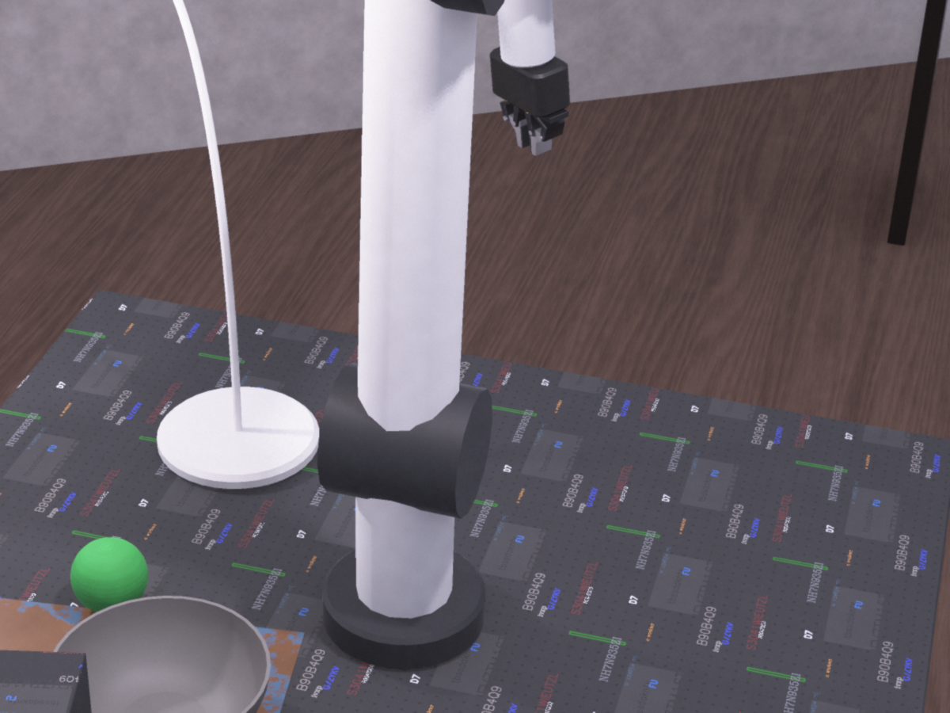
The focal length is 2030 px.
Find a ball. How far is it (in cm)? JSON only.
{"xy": [108, 573], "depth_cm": 174.2}
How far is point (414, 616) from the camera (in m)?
1.739
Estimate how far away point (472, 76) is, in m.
1.510
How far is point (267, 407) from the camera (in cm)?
202.3
